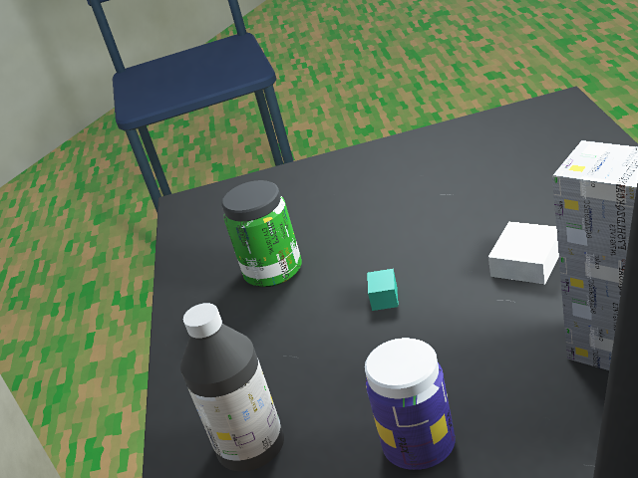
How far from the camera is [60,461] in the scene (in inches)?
72.83

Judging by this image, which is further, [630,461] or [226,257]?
[226,257]

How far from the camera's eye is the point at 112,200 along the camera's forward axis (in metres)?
2.84

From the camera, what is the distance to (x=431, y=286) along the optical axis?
0.93 meters

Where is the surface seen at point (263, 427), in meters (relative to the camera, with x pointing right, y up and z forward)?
(-0.049, -0.168, 0.748)

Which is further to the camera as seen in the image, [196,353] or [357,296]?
[357,296]

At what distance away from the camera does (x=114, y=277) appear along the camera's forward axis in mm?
2433

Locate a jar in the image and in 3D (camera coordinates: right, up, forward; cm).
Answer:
(410, 403), at (7.3, -13.2, 67.3)

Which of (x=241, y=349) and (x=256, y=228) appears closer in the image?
(x=241, y=349)

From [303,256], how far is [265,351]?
170 millimetres

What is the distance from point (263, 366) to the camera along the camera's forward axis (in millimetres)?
877

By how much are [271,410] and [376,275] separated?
228mm

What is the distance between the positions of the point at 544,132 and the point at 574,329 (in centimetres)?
45.3

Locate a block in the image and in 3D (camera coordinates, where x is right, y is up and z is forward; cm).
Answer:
[382,290], at (6.8, -5.5, 89.9)

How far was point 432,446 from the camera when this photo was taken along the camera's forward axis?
2.304 ft

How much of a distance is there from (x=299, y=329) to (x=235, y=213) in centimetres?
14.7

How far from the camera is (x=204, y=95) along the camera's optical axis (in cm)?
219.6

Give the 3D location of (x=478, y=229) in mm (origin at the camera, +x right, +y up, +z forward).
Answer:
(188, 11, 996)

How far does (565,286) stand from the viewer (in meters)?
0.74

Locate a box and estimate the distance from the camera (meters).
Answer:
(524,253), 0.891 meters
